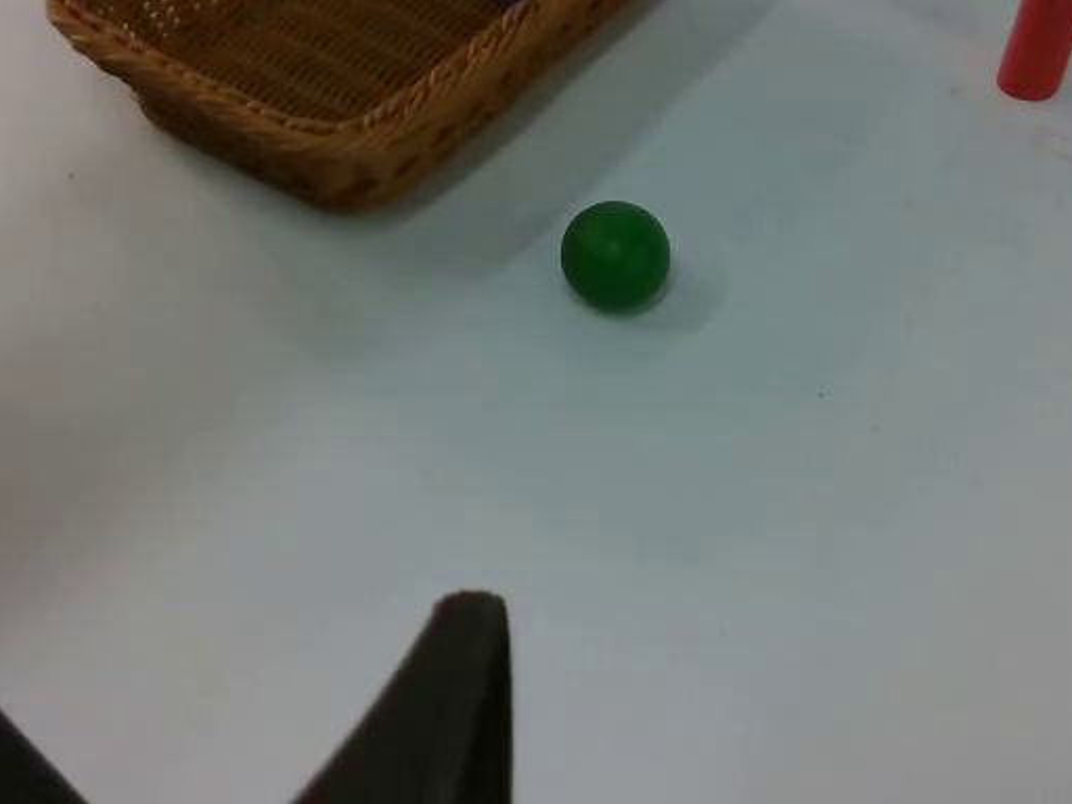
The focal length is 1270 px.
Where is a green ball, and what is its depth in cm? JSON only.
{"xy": [614, 248], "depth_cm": 50.7}
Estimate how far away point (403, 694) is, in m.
0.096
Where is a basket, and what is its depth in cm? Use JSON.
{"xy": [302, 19], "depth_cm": 64.9}
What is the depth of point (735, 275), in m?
0.541
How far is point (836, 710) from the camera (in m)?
0.414
